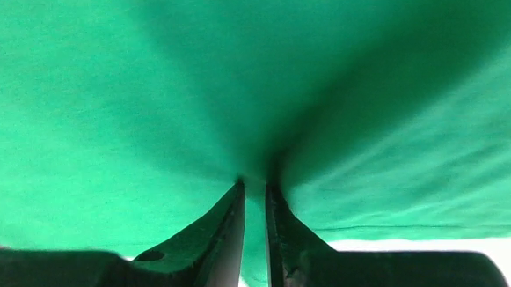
Tell me if the green cloth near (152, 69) is further right than the fingers.

no

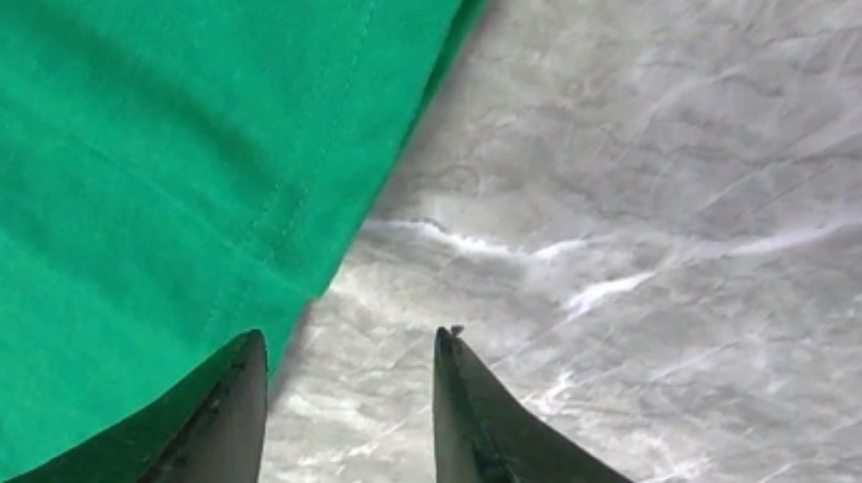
Tell me if the green cloth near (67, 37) is further right than the fingers.

no

